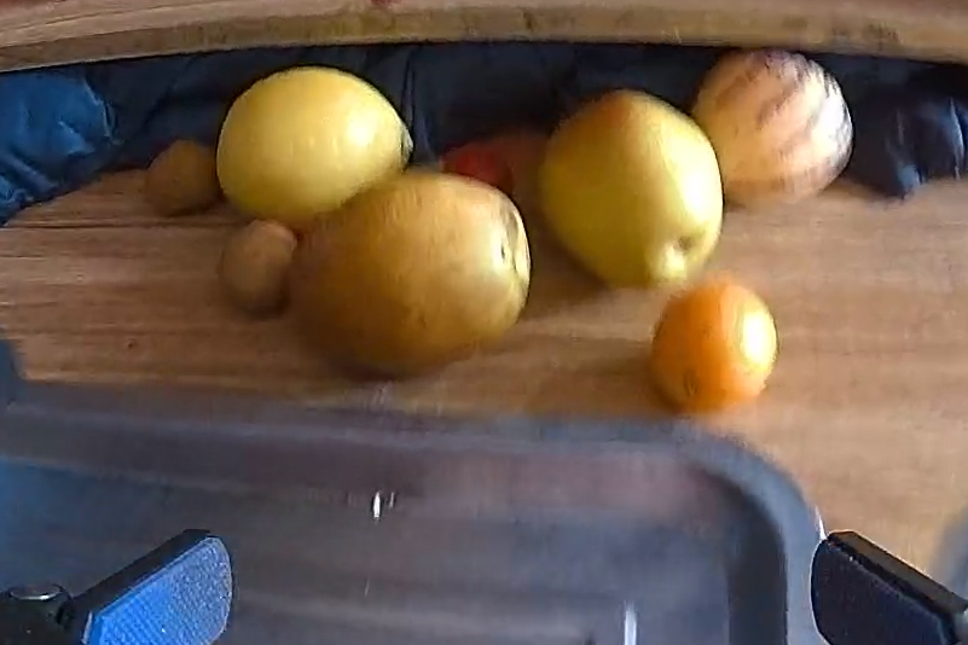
- How wide does the small orange at pixel [714, 343] measure, in m? Digits only.
= 0.033
- Looking at this photo, is the yellow pear at pixel [627, 180] or the metal tray at pixel [520, 599] farther from where the picture was taken?
= yellow pear
